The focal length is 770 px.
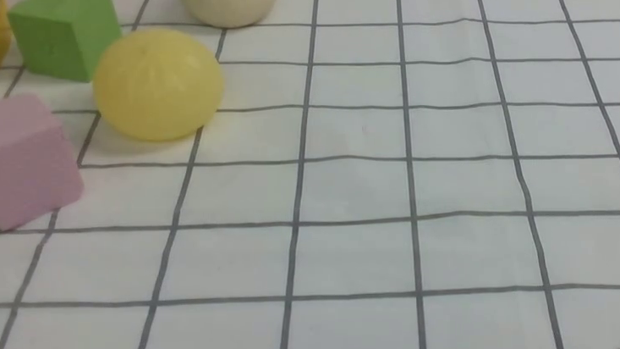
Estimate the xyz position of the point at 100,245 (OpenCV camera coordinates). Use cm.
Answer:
(-8.0, 2.8, 31.1)

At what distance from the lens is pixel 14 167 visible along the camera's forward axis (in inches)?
12.17

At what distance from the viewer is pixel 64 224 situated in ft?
1.056

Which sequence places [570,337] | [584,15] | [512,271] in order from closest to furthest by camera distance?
[570,337] < [512,271] < [584,15]

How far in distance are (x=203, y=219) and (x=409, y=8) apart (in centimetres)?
19.4

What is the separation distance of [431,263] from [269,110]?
12.4cm

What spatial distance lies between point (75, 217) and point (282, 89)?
11.7 centimetres

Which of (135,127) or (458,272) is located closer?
(458,272)

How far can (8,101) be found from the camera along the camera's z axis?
32.8 cm

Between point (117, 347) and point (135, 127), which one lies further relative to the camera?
point (135, 127)

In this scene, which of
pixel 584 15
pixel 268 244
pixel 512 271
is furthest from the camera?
pixel 584 15

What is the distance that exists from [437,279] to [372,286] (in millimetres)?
25

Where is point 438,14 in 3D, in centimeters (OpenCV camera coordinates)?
(7.2, -9.0, 43.3)

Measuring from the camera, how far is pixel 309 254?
11.70 inches

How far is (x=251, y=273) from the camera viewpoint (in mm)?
293

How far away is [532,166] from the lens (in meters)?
0.327

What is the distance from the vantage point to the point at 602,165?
32.3 centimetres

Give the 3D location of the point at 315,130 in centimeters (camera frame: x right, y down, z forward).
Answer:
(0.3, -2.0, 35.8)

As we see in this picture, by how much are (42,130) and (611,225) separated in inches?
8.80

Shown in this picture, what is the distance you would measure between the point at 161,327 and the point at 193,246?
39 mm

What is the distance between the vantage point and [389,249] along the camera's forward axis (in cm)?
29.6

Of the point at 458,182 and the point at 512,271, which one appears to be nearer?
the point at 512,271

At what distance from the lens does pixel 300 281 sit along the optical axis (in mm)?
287
